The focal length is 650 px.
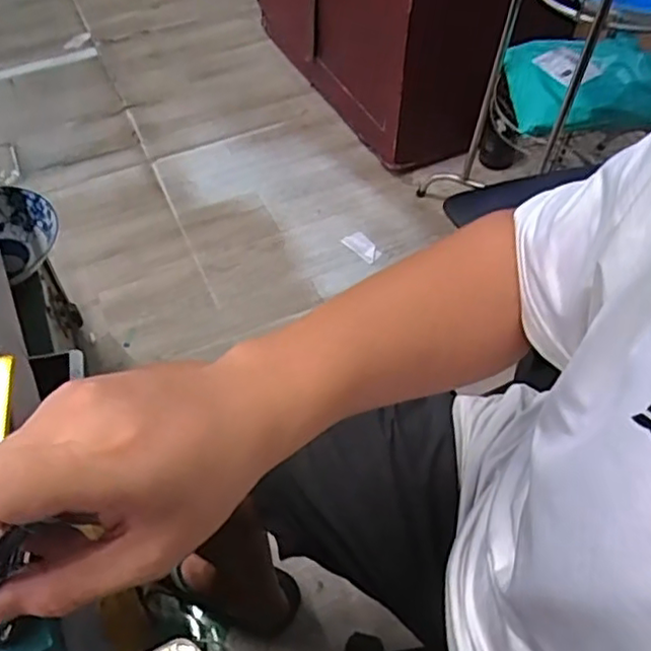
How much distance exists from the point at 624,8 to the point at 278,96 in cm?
104.1

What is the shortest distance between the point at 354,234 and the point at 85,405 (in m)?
1.243

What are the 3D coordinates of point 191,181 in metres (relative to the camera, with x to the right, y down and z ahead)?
(-0.327, -0.348, 1.549)

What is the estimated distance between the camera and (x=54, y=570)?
242 millimetres

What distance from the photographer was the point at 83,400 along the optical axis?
23.8 centimetres

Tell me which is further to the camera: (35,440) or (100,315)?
(100,315)

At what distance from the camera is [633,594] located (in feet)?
0.840

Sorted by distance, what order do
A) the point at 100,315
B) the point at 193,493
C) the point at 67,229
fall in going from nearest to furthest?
1. the point at 193,493
2. the point at 100,315
3. the point at 67,229

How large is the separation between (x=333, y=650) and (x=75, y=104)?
1.484m

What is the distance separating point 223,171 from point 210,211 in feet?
0.393

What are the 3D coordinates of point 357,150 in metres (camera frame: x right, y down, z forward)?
(0.073, -0.426, 1.598)

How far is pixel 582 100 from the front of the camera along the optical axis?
1.133 meters

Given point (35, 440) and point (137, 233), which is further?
point (137, 233)

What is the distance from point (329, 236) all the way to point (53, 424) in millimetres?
1244

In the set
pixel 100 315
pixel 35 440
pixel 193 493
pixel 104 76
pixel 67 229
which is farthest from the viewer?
pixel 104 76

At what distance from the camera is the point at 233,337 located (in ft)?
3.916

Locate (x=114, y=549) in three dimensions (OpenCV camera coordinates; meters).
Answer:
(-0.083, 0.087, 0.245)

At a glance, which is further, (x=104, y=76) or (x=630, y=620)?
(x=104, y=76)

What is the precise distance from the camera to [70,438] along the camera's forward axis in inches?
8.95

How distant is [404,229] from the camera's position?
4.777 feet

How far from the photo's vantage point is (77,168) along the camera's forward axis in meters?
1.588

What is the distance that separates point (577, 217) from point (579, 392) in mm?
95

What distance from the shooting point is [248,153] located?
5.276 feet
